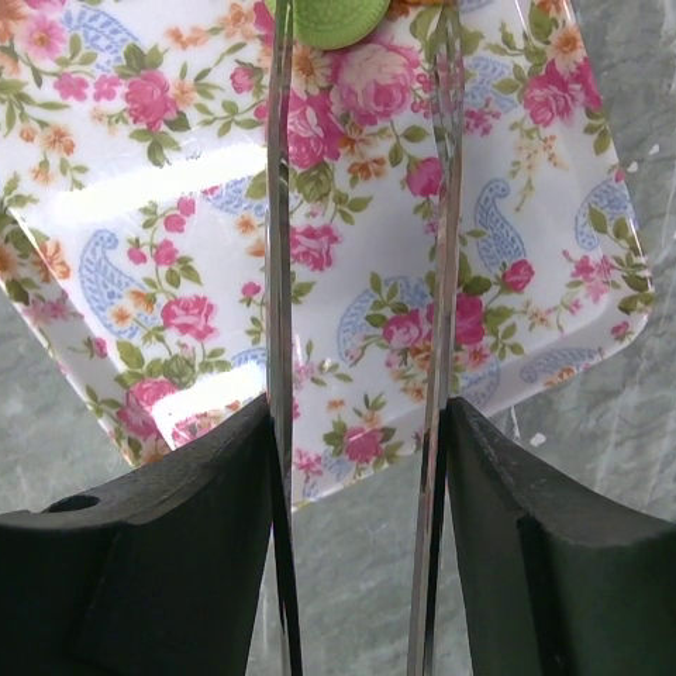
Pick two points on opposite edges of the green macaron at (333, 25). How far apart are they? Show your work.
Real span ≈ 2.6 cm
Endpoints: (295, 25), (376, 25)
Apparent span = 376 − 295 = 81 px
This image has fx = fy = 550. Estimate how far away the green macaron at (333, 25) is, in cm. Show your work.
Distance from the camera = focal length × real span ÷ apparent span = 550 × 2.6 ÷ 81 = 17.7 cm
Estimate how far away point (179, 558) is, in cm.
7.6
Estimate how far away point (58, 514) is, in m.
0.069
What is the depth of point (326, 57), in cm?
18.9
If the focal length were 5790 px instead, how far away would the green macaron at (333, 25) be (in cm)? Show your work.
Distance from the camera = focal length × real span ÷ apparent span = 5790 × 2.6 ÷ 81 = 185.9 cm
